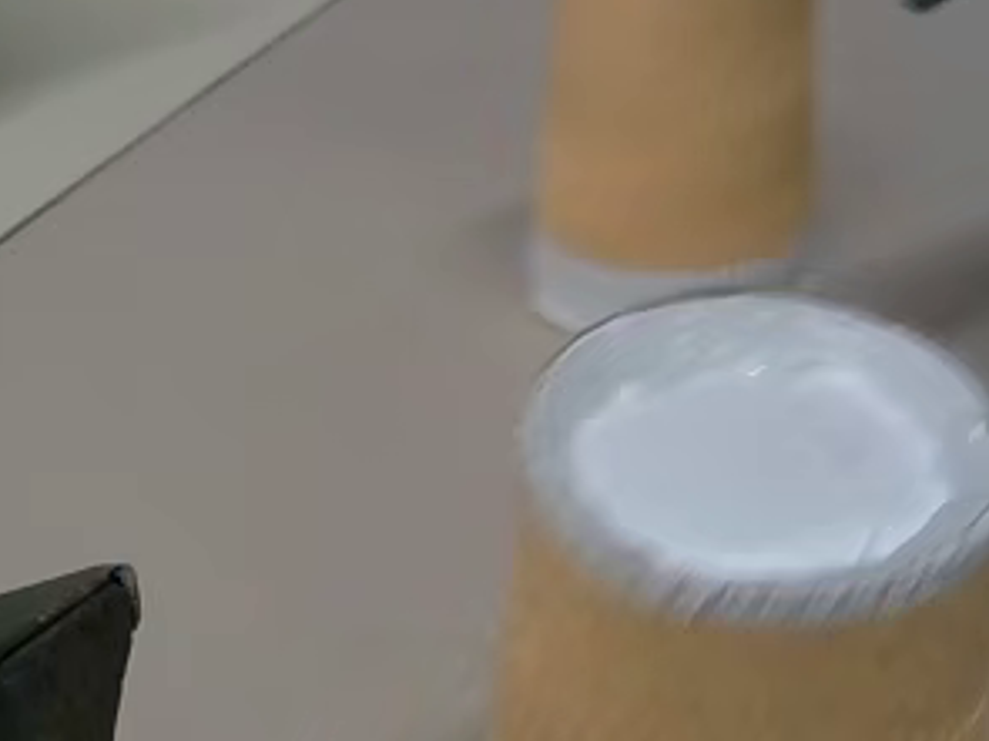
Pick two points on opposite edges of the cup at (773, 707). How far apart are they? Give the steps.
Real size ≈ 6.3 cm
Edges: (496, 670), (988, 736)
Size in pixels = sqrt((988 - 496)^2 + (736 - 670)^2) = 496 px
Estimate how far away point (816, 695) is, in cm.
14.8
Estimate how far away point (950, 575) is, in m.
0.14
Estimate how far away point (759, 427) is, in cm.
16.0
